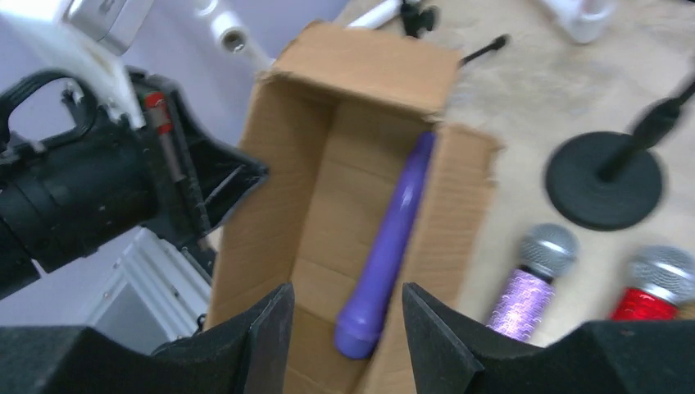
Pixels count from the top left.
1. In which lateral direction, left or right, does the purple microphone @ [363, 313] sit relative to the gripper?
Right.
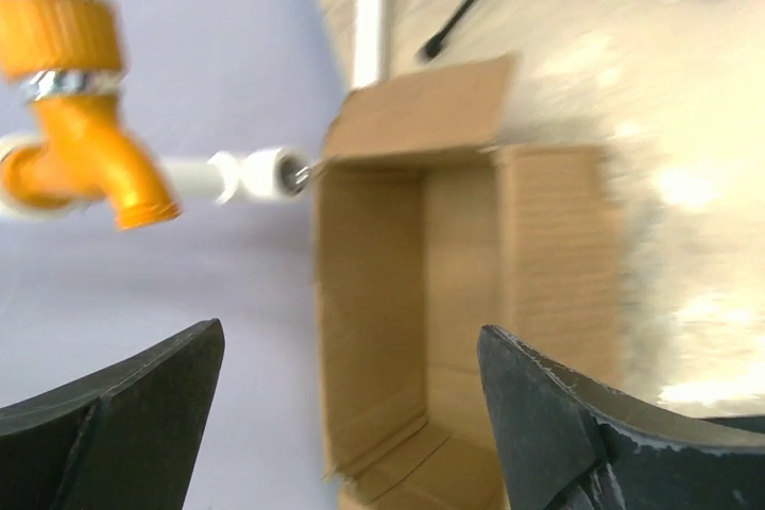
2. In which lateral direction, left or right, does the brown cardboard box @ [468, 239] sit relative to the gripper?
Right.
